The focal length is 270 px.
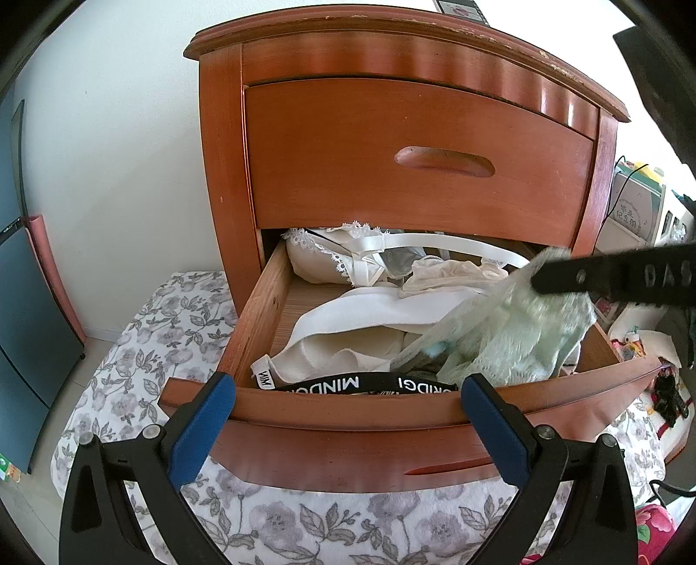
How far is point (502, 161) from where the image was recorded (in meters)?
0.21

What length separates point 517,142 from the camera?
0.633 feet

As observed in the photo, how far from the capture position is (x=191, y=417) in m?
0.07

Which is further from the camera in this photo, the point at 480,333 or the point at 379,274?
the point at 379,274

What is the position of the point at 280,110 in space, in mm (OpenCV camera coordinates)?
(-59, -168, 192)

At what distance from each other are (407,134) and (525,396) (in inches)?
8.76

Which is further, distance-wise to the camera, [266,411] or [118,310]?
[118,310]

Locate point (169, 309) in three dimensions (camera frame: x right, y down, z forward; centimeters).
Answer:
(-45.5, 3.1, 58.0)

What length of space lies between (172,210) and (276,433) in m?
0.77

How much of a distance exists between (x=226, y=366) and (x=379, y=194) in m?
0.20

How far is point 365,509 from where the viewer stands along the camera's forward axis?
264 millimetres

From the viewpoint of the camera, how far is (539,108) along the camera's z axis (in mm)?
165

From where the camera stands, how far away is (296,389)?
0.13m

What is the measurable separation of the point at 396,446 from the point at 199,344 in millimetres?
504

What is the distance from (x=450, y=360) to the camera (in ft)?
0.48

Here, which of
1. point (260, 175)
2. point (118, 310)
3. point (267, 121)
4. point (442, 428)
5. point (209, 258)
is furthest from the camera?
point (118, 310)

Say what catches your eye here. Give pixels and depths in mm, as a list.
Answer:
- open drawer (348,410): 110 mm
- black waistband (370,385): 121 mm

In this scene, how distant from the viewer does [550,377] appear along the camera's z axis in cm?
12.3
